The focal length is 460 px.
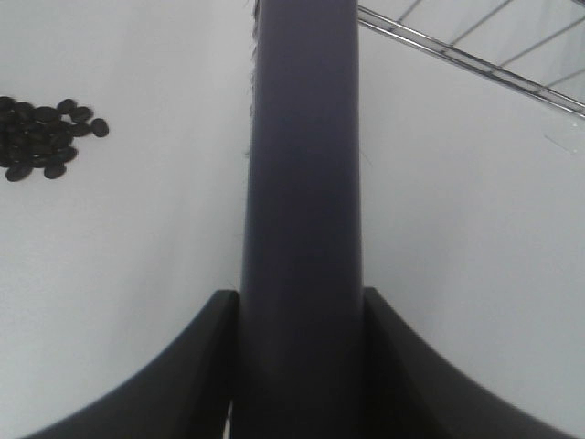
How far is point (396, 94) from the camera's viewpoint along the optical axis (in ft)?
0.91

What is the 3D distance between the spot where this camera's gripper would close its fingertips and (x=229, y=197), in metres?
0.13

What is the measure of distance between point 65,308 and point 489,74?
0.924 feet

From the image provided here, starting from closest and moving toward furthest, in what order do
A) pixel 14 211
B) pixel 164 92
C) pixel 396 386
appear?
pixel 396 386 < pixel 14 211 < pixel 164 92

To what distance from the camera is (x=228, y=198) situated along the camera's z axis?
9.61 inches

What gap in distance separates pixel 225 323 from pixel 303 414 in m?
0.02

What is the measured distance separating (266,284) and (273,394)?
0.02 metres

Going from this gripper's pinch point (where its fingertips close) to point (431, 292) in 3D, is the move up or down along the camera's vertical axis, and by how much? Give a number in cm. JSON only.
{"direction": "down", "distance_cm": 2.2}

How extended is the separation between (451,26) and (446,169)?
0.303 ft

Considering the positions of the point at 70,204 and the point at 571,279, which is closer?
the point at 70,204

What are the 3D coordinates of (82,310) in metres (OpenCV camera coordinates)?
(-0.101, 0.051, 0.221)

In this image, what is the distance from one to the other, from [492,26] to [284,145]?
0.855ft

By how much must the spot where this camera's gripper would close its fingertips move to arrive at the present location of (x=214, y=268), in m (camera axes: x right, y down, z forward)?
(-0.041, 0.003, 0.119)

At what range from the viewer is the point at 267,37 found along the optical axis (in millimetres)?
112

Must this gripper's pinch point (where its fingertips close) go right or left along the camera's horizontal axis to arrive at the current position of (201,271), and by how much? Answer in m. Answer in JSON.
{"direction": "left", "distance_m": 0.048}

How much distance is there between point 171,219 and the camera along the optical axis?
0.23 meters

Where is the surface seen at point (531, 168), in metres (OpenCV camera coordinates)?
(0.157, -0.023, 0.303)

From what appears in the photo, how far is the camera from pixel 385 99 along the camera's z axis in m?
0.28

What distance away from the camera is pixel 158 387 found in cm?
7.4

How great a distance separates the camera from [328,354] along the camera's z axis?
0.304 ft

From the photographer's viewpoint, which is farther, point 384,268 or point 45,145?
point 384,268

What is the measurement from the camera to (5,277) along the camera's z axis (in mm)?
213

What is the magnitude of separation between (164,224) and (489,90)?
219 mm

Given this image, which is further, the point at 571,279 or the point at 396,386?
the point at 571,279

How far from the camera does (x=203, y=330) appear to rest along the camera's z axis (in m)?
0.09

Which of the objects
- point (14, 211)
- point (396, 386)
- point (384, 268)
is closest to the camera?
point (396, 386)

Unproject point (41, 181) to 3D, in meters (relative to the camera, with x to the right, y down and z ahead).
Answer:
(-0.120, -0.010, 0.220)
